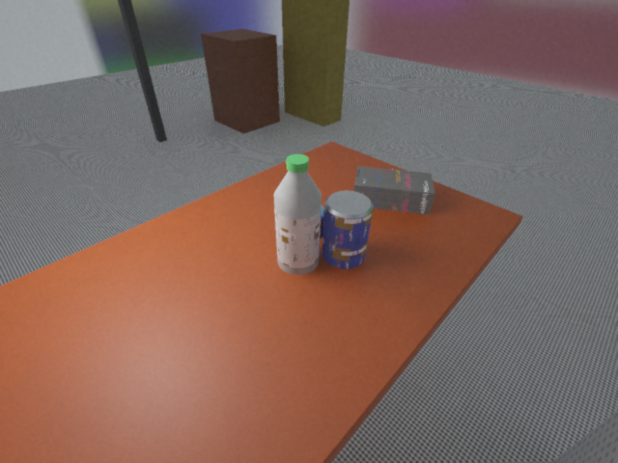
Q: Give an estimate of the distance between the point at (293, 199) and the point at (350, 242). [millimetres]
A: 116
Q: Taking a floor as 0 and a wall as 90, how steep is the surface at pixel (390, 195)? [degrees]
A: 90
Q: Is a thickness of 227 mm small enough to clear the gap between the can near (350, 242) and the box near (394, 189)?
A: No
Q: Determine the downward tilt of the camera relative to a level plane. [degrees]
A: 38
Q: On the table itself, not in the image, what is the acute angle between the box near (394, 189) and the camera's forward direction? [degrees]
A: 80
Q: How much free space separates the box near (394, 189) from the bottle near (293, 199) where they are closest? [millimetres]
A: 161
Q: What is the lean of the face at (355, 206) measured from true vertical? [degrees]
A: 90
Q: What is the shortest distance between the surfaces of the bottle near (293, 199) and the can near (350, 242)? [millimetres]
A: 7
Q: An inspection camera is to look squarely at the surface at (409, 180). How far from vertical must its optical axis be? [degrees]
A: 0
